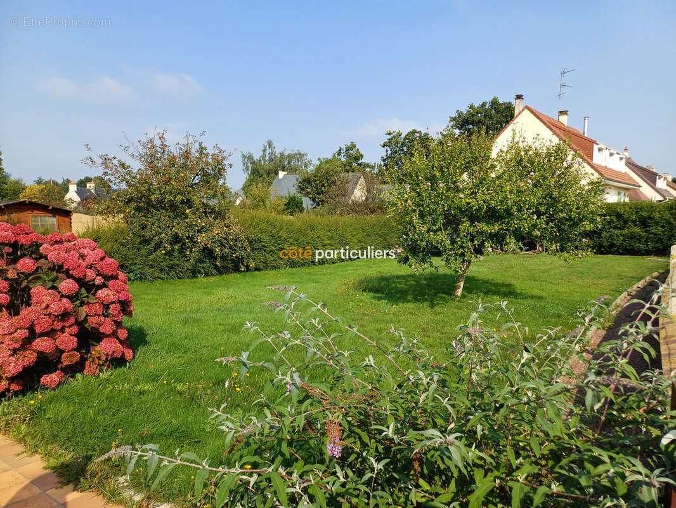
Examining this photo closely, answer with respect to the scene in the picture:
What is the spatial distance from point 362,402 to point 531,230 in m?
7.04

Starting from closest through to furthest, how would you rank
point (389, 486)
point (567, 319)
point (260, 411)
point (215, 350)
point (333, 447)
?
point (333, 447) < point (389, 486) < point (260, 411) < point (215, 350) < point (567, 319)

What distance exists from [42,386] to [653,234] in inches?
865

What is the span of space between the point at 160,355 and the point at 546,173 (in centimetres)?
777

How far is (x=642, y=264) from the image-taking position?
14.5m

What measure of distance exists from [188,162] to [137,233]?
2731mm

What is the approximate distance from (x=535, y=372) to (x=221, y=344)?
457cm

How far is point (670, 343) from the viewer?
3.50m

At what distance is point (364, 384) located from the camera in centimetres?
204

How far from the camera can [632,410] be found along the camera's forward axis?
5.65ft

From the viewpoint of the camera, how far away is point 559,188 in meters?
8.01

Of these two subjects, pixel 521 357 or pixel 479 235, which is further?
pixel 479 235

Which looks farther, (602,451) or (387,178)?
(387,178)

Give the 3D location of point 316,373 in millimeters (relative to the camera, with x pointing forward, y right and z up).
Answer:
(4531, -252, -1378)

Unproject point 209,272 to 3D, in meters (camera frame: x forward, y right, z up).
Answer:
(13.24, -4.32, -0.63)

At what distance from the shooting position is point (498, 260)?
15.7 meters

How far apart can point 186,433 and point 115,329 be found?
189 centimetres

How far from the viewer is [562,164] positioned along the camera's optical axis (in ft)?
27.7

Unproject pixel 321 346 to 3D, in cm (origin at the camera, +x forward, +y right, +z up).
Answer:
(211, -9, -50)

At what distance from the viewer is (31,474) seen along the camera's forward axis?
109 inches

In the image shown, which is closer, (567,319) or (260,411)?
(260,411)

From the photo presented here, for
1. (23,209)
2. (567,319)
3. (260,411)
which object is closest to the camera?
(260,411)

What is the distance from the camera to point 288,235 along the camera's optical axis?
15.7m
